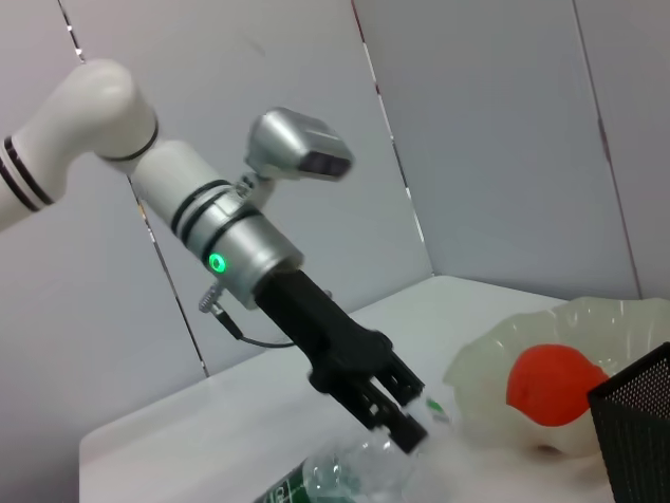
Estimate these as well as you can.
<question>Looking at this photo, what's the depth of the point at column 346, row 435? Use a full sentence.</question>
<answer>Relative to the camera, the point at column 346, row 435 sits at a depth of 65.0 cm.</answer>
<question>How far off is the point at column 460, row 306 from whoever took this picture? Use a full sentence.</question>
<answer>The scene depth at the point at column 460, row 306 is 90.1 cm.</answer>
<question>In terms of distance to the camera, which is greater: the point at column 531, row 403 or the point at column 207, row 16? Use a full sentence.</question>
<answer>For the point at column 531, row 403 versus the point at column 207, row 16, the deeper object is the point at column 207, row 16.</answer>
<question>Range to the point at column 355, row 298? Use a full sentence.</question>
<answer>Judging by eye, the point at column 355, row 298 is 105.0 cm from the camera.</answer>
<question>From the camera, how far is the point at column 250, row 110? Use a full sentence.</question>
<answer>In this image, the depth of the point at column 250, row 110 is roughly 94.6 cm.</answer>
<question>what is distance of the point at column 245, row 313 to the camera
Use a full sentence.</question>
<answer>The z-distance from the camera to the point at column 245, row 313 is 98.1 cm.</answer>
